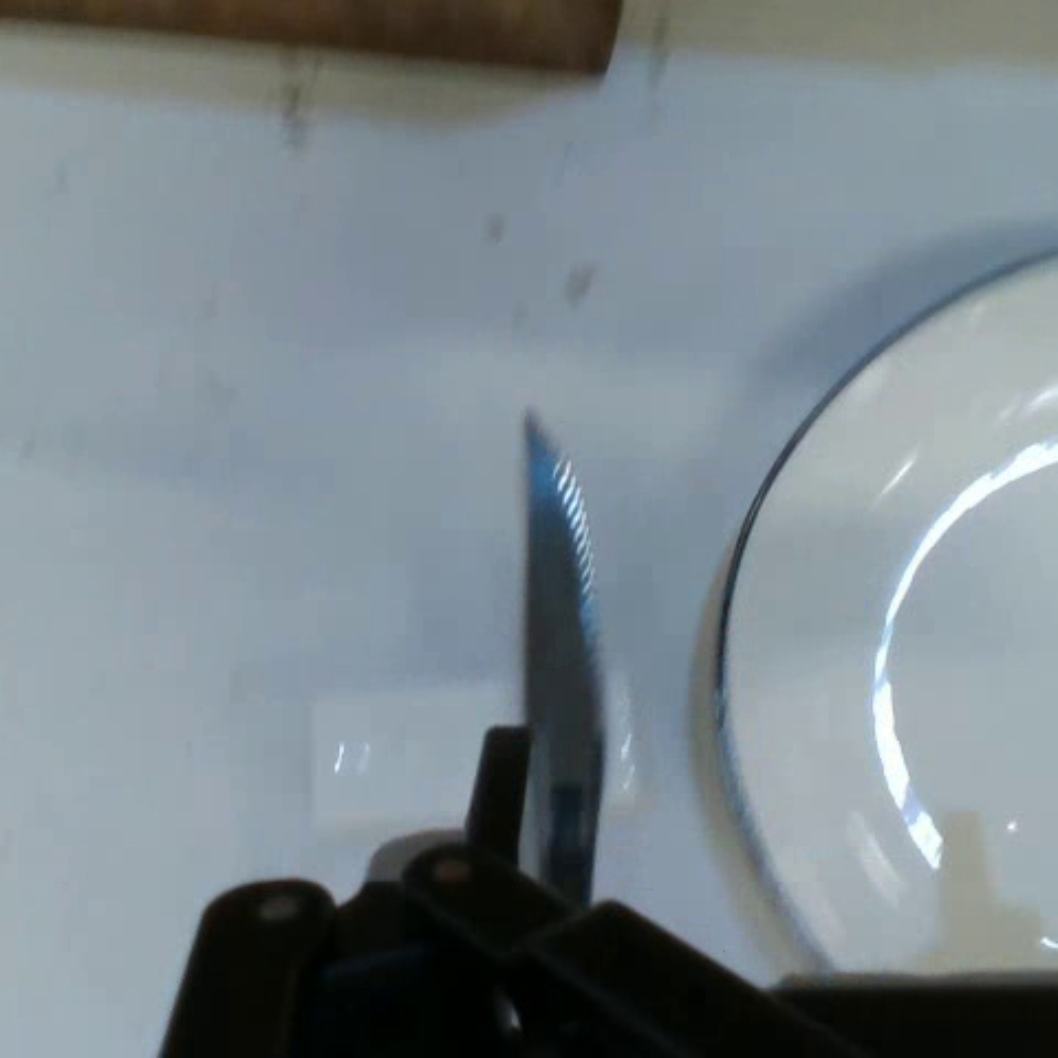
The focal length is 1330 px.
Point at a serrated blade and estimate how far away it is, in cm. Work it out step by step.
Pixel: (560, 616)
Opposite edges: (525, 659), (598, 659)
Apparent size = 598 - 525 = 73 px
Real size ≈ 1.7 cm
Distance from the camera = focal length · real size / apparent size = 1330 · 1.7 / 73 = 31.0 cm
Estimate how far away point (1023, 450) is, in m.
0.294
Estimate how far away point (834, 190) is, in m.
0.326
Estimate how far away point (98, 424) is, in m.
0.345
